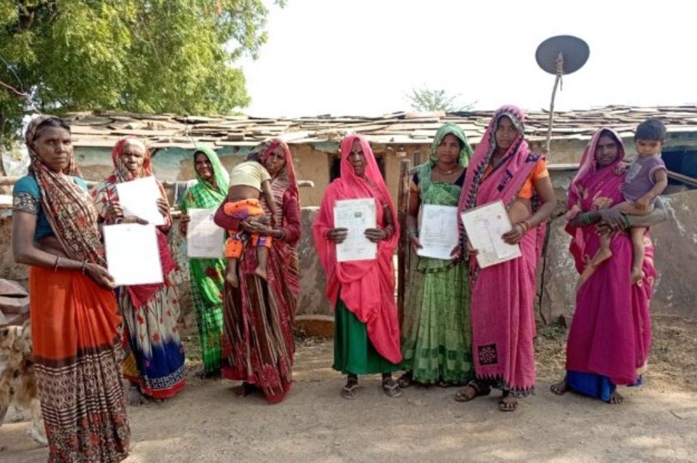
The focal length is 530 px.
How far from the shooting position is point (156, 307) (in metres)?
3.84

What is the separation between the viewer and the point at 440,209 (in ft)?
12.3

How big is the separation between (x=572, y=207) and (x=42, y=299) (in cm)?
344

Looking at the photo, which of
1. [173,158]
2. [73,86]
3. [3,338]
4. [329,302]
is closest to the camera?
[3,338]

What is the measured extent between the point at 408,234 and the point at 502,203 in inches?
31.2

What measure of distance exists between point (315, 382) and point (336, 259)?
1186 millimetres

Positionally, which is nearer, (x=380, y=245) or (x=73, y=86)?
(x=380, y=245)

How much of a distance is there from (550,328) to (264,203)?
330 cm

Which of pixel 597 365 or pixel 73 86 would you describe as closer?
pixel 597 365

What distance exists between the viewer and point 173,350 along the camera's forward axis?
3.96 metres

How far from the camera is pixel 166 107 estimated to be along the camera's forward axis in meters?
12.5

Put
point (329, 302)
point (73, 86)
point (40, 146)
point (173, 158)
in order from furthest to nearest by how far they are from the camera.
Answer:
point (73, 86)
point (173, 158)
point (329, 302)
point (40, 146)

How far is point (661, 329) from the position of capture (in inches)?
208

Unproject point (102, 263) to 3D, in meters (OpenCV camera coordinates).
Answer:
(-1.34, 0.18, 2.87)

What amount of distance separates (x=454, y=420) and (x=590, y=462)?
0.86m

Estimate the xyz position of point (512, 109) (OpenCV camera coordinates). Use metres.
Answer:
(1.09, -0.81, 3.47)

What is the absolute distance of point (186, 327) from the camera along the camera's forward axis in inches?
221

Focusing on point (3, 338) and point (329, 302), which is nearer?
point (3, 338)

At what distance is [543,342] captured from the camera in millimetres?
5078

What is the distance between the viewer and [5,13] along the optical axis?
27.8 feet

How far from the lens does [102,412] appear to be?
2.90m

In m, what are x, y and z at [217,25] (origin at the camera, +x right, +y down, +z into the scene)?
(-3.20, -5.04, 12.84)

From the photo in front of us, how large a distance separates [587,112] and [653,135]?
818 centimetres
